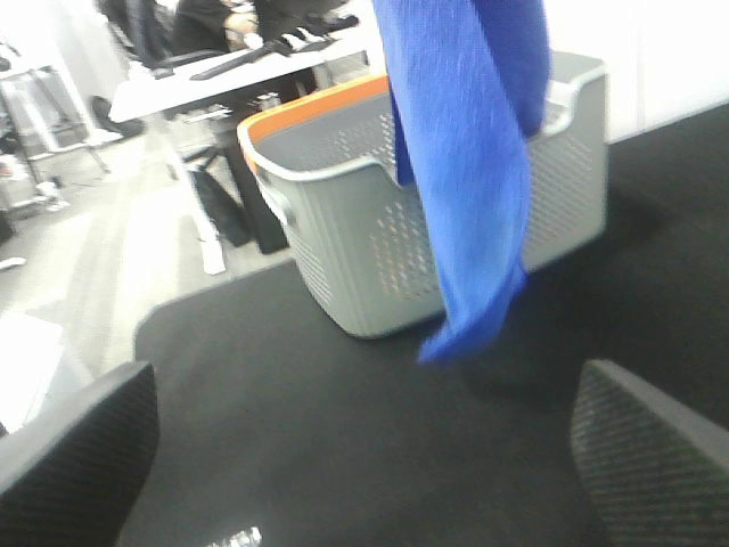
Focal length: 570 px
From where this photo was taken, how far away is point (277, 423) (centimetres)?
45
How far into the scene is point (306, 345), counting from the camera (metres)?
0.52
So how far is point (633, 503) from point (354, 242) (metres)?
0.37
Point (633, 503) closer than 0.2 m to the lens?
Yes.
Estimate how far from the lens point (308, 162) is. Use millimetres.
644
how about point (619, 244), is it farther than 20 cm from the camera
Yes.
